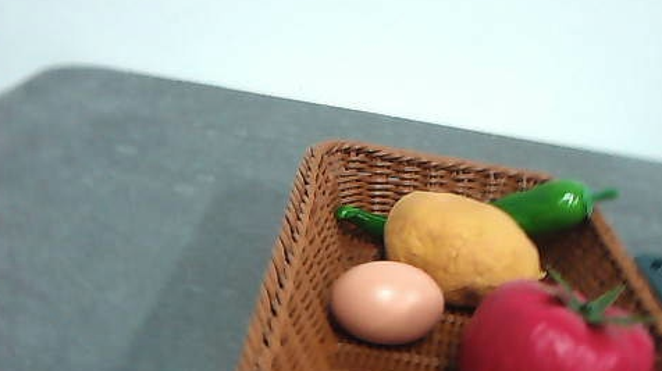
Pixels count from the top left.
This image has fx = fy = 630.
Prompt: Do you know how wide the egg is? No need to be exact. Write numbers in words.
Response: six centimetres

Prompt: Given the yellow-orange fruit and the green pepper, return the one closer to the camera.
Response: the yellow-orange fruit

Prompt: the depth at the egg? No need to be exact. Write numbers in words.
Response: thirty-one centimetres

